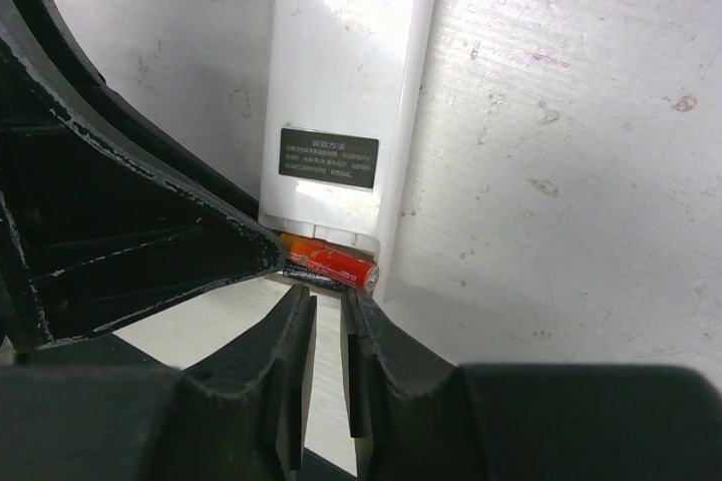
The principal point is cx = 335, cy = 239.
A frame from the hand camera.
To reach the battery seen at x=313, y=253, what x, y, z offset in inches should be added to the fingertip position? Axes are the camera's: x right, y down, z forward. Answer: [-0.2, -0.5, 0.5]
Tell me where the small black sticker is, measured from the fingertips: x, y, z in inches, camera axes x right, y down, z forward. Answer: [0.0, -1.9, 0.2]
